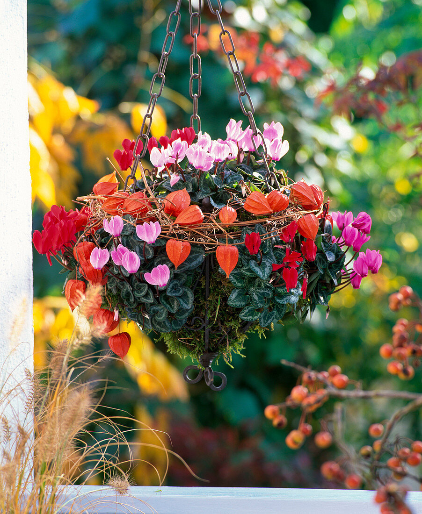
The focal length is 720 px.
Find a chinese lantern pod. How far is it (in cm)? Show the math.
Location: (227, 257)
Opposite edges: (226, 245), (228, 277)
Span in the image = √((228 - 226)² + (277 - 245)²) = 32 px
Actual span ≈ 4.8 cm
Depth = focal length × actual span / span in the image = 720 × 4.8 / 32 = 108.0 cm
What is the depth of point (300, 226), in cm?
108.8
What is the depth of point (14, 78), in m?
1.357
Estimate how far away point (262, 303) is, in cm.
110.0
